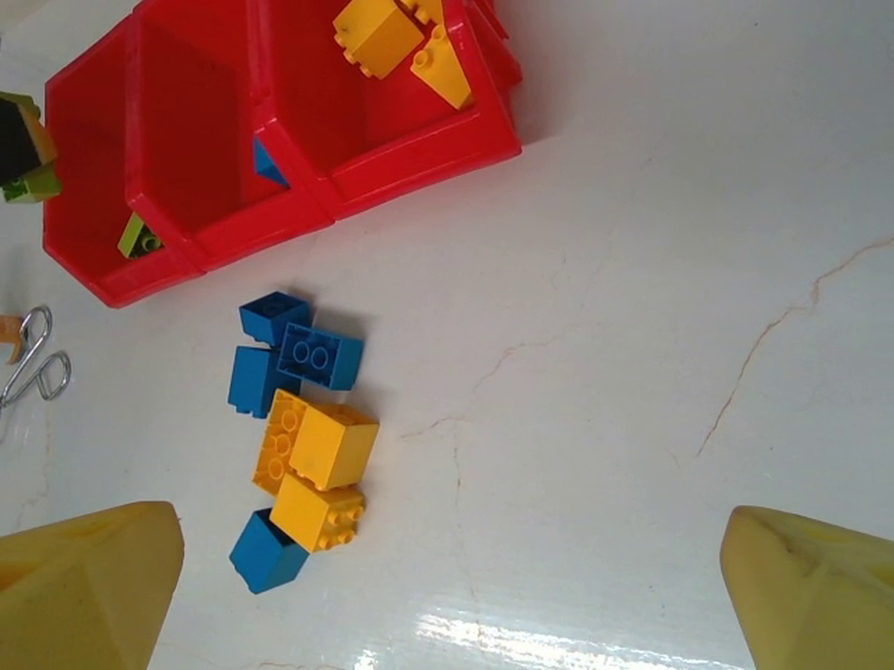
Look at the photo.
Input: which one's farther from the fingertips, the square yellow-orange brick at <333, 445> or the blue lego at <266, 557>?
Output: The blue lego.
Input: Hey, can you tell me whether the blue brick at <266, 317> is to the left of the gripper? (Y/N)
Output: Y.
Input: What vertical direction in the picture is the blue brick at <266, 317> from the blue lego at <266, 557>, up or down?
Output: Up.
